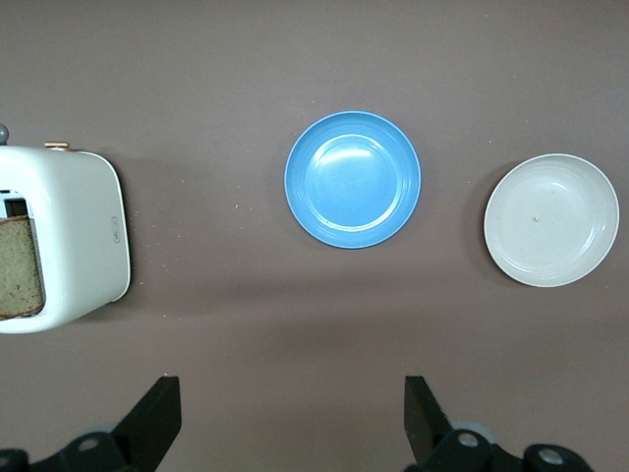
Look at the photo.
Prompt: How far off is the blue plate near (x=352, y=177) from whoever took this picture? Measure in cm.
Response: About 56.8cm from the camera.

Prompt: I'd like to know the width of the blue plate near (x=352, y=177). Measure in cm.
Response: I'd say 19.6cm.

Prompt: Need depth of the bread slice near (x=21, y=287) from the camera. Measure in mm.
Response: Roughly 425mm.

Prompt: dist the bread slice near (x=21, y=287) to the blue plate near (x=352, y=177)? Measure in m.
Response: roughly 0.437m

